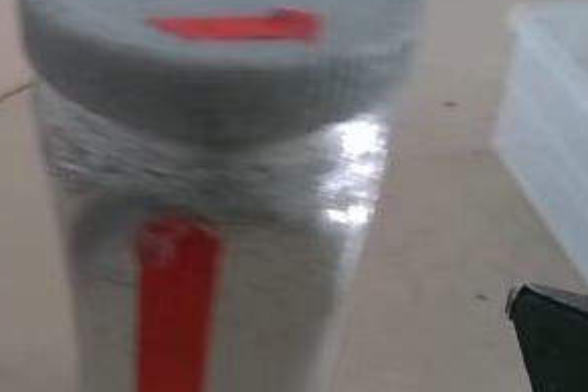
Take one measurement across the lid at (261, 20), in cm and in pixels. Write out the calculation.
Actual size ≈ 4.6 cm
Endpoints: (23, 20), (419, 20)
Apparent size = 419 − 23 = 396 px
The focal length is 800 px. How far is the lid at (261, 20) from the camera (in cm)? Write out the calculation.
Distance from the camera = focal length × actual size / apparent size = 800 × 4.6 / 396 = 9.3 cm
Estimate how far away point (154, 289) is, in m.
0.100
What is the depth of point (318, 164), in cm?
9.2
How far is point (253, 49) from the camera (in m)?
0.083
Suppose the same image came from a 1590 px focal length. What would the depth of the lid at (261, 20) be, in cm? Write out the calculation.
Distance from the camera = focal length × actual size / apparent size = 1590 × 4.6 / 396 = 18.5 cm
